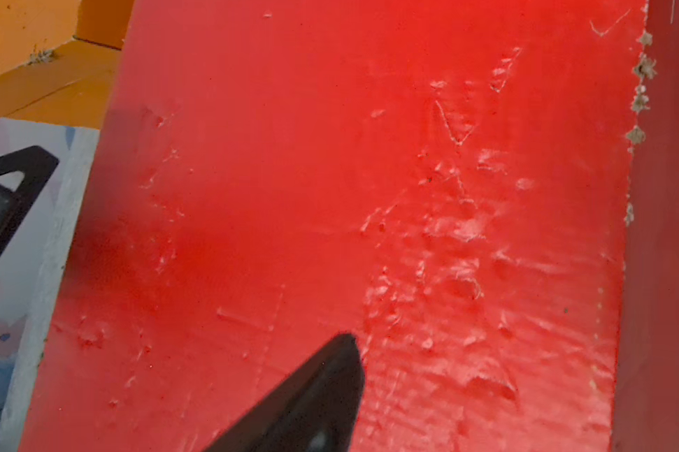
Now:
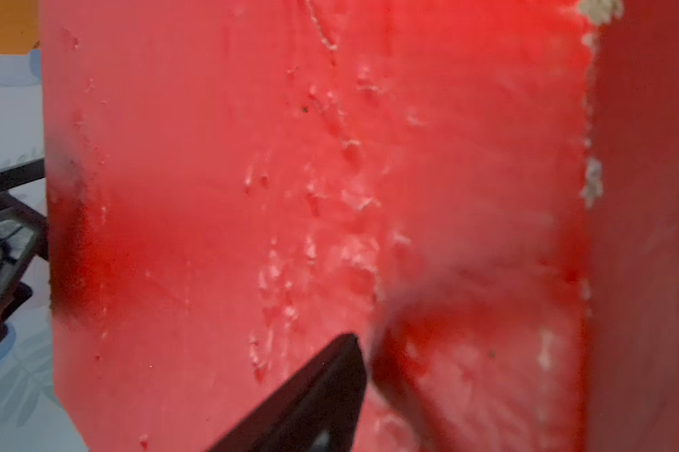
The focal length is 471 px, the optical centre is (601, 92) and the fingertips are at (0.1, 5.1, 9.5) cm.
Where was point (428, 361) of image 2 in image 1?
[514, 328]
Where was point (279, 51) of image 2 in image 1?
[411, 142]
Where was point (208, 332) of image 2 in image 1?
[293, 347]
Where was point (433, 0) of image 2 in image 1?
[540, 124]
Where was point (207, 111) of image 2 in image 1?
[330, 183]
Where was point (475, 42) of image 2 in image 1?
[566, 146]
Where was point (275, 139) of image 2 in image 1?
[397, 198]
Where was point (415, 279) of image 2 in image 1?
[510, 280]
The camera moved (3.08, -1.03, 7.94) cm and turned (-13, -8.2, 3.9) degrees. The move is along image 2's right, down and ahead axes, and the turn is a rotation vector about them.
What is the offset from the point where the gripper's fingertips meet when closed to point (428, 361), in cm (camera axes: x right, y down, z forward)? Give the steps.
Match in image 1: (514, 328)
Lens distortion: small
With the camera's turn undone = (514, 328) rotated by (13, 8.2, -3.9) degrees = (598, 206)
Shift in x = 598 - 428 = 170 px
Pixels from centre = 598 - 601 = -3 px
Depth = (focal length × move right - pixels from centre × move ahead) / shift = (471 × 3.08 - (-3) × 7.94) / 170 = (1450.68 - (-23.82)) / 170 = 1474.5 / 170 = 8.7 cm
Right of the camera ≈ -3.2 cm
Down from the camera ≈ 4.6 cm
From the fingertips = (right, down, depth) - fingertips = (-3.2, 4.6, 8.7) - (0.1, 5.1, 9.5) = (-3.3, -0.5, -0.8) cm
Between the fingers? maybe
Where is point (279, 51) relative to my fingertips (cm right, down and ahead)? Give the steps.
Match in image 1: (411, 142)
Lens distortion: small
With the camera's turn undone = (411, 142) rotated by (13, 8.2, -3.9) degrees = (486, 45)
Shift in x = 486 - 279 = 207 px
Pixels from centre = 486 - 601 = -115 px
Depth = (focal length × move right - pixels from centre × move ahead) / shift = (471 × 3.08 - (-115) × 7.94) / 207 = (1450.68 - (-913.1)) / 207 = 2363.78 / 207 = 11.4 cm
Right of the camera = (x - centre x) × depth / focal length = (279 - 601) × 11.4 / 471 = -7.8 cm
Down from the camera = (y - centre y) × depth / focal length = (51 - 92) × 11.4 / 471 = -1.0 cm
From the fingertips = (right, down, depth) - fingertips = (-7.8, -1.0, 11.4) - (0.1, 5.1, 9.5) = (-7.9, -6.1, 1.9) cm
Between the fingers? no
